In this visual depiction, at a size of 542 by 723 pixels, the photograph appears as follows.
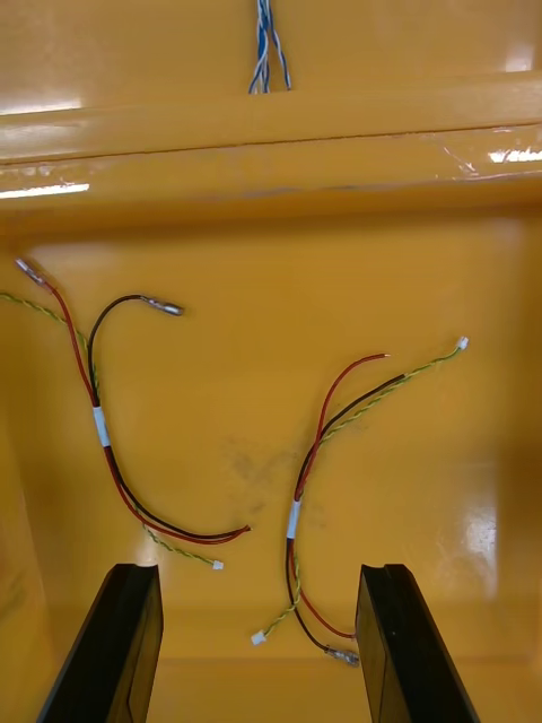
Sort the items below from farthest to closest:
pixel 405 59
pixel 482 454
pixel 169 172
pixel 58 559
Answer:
pixel 58 559
pixel 482 454
pixel 405 59
pixel 169 172

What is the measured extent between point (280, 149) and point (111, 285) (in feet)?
0.388

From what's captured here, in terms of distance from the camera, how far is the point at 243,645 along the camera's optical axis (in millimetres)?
278

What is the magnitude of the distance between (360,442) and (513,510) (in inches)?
3.75

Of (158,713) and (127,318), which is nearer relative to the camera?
(127,318)

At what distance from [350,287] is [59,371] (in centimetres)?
16.0

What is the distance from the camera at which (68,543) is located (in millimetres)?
266

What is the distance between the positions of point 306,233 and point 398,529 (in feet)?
0.560

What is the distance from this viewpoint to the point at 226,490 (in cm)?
25.1

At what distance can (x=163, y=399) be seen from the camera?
0.240 m

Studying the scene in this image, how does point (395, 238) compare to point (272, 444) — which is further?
point (272, 444)

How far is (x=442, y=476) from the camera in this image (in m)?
0.243

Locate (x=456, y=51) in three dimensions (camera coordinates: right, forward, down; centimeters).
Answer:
(8.6, 19.3, -13.6)

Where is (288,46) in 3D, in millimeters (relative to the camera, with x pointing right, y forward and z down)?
(12, 196, -139)

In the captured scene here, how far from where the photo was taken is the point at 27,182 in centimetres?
15.4

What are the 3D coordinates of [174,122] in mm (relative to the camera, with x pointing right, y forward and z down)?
(-29, 147, -79)

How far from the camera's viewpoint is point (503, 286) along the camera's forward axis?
0.217m

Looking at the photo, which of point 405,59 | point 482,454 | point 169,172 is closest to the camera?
point 169,172

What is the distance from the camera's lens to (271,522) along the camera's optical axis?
0.836ft

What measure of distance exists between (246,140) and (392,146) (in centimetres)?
4.8

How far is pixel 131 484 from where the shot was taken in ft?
0.830

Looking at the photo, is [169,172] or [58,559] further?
[58,559]

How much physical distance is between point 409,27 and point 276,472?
0.726 ft
